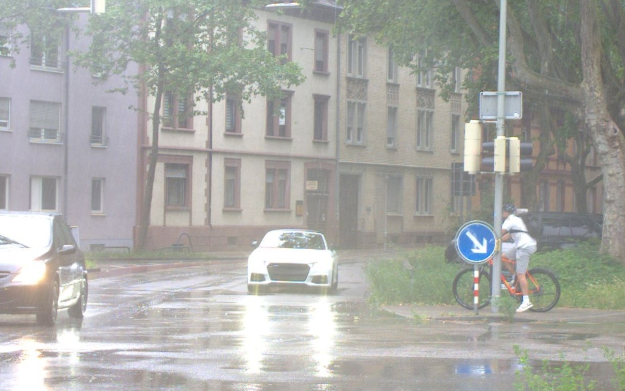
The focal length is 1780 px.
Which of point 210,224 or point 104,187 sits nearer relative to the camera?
point 104,187

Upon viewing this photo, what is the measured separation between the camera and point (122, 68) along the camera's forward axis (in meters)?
65.4

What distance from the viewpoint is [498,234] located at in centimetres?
2768

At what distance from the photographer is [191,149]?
75.1m

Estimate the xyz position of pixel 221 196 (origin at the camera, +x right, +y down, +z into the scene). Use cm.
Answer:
(-395, 6, 7697)

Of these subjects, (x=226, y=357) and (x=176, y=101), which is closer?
(x=226, y=357)

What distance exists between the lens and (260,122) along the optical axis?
262 feet

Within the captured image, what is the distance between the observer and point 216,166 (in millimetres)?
76591

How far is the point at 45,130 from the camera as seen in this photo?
6688 centimetres

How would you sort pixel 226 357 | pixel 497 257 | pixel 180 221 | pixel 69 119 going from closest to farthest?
1. pixel 226 357
2. pixel 497 257
3. pixel 69 119
4. pixel 180 221

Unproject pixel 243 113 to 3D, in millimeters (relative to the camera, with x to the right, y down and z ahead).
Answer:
(-3047, -3584, 78610)

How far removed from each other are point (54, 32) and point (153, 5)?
9.99m

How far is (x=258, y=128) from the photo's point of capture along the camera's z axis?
7992 centimetres

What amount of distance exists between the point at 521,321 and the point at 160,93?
47.2 metres

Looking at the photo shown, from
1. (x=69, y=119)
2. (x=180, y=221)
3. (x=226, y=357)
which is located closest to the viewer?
(x=226, y=357)

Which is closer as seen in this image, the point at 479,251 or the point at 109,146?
the point at 479,251

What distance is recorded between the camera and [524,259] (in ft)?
101

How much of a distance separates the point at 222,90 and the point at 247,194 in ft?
54.6

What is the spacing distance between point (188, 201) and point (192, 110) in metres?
3.86

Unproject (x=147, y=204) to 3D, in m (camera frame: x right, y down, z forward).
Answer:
(-6.74, 0.37, 72.65)

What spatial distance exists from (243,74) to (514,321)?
39.6 metres

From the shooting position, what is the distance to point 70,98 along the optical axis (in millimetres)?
68207

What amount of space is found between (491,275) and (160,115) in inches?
1830
